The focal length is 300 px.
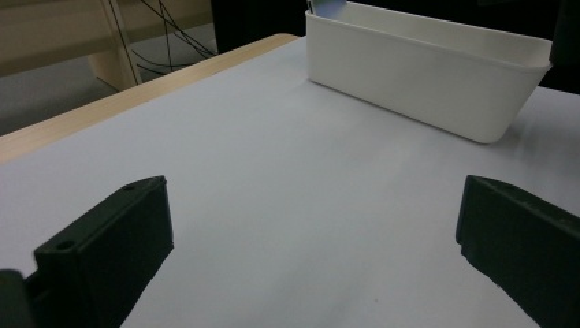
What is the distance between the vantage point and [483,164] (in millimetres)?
315

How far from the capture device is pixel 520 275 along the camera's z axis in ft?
0.262

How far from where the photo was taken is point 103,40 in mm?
1417

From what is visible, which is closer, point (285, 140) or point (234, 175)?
point (234, 175)

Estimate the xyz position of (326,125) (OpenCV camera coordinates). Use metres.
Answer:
(0.045, -0.048, 0.367)

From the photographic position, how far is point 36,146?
33.7 centimetres

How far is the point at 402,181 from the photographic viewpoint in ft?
0.965

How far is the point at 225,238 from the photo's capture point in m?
0.236

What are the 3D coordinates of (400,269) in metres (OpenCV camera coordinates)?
(0.082, 0.079, 0.220)

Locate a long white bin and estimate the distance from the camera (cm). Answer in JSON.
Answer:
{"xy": [423, 75], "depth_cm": 32.8}

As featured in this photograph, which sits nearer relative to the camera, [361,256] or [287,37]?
[361,256]

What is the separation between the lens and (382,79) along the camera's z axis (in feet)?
1.190

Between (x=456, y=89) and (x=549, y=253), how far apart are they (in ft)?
0.939

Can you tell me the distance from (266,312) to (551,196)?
0.288 metres

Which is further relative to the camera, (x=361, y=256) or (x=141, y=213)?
(x=361, y=256)

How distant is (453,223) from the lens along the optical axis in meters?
0.255

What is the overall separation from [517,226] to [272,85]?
0.399m

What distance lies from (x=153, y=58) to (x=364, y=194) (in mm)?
2091
